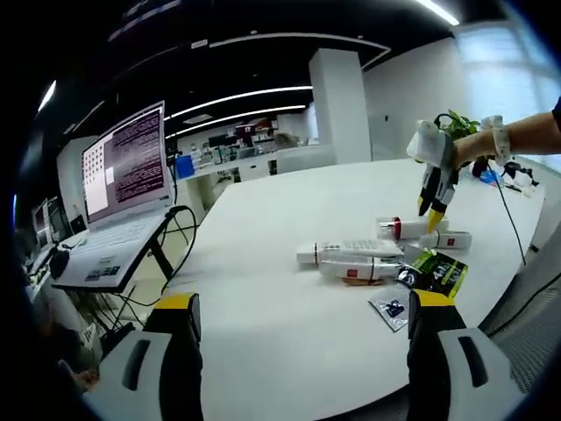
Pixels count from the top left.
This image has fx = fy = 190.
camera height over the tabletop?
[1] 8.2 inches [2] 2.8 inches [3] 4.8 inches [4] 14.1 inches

1

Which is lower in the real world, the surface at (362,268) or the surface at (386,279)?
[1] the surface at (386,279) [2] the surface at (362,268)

1

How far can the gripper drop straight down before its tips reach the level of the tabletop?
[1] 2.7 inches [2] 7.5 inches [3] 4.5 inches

3

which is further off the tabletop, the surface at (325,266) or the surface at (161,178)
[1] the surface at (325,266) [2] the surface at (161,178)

2

